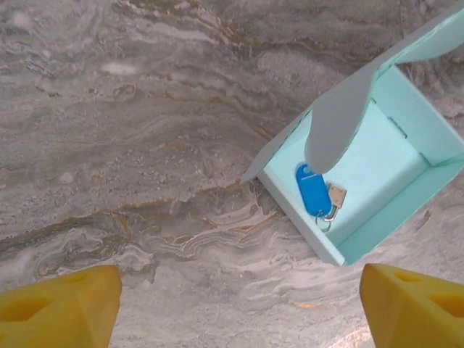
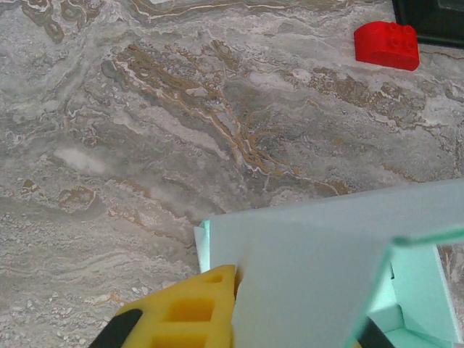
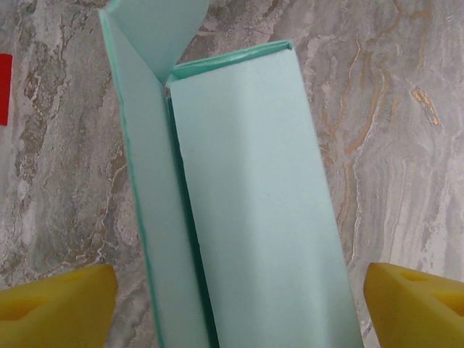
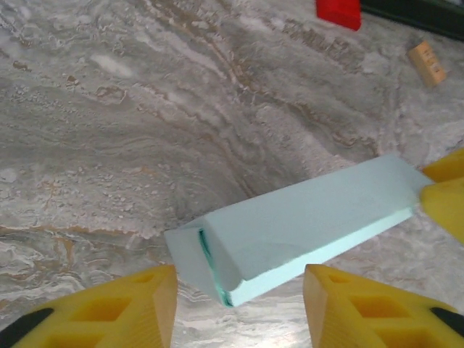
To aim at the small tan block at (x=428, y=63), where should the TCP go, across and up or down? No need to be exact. right by 27 centimeters, up by 4 centimeters
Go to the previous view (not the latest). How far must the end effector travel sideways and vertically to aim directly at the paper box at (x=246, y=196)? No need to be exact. right by 0 centimeters, up by 3 centimeters
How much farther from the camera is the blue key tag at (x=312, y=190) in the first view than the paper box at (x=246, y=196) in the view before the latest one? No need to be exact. 17 centimeters
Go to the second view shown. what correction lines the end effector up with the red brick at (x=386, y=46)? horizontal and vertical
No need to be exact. right by 13 centimeters, up by 7 centimeters
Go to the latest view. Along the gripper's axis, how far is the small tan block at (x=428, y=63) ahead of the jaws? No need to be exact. 36 centimeters
